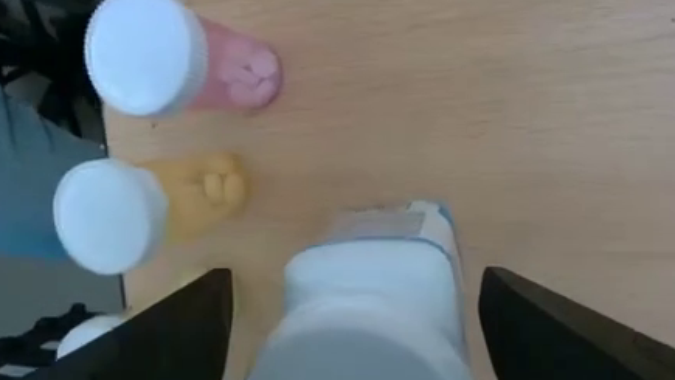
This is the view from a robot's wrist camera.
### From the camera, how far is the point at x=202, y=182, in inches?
6.1 inches

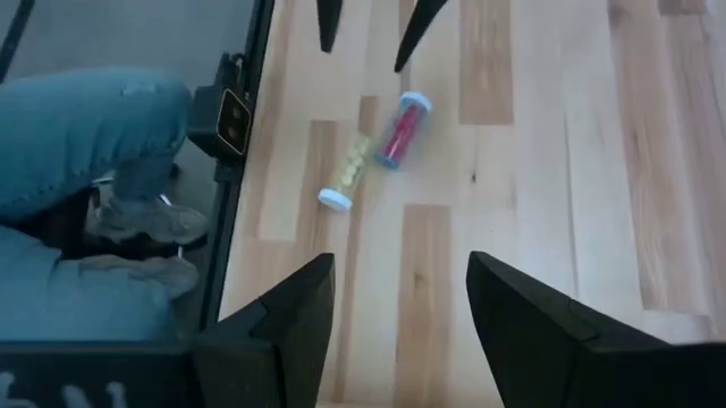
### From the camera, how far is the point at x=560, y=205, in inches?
11.5 inches

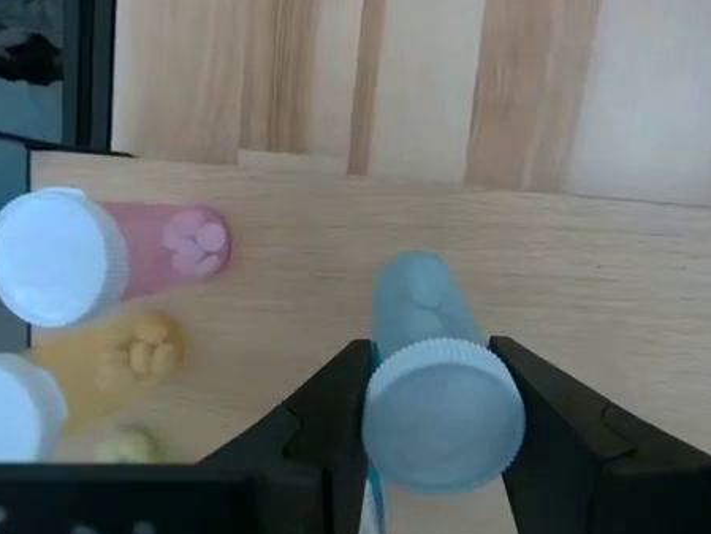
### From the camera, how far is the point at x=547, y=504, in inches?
2.9 inches

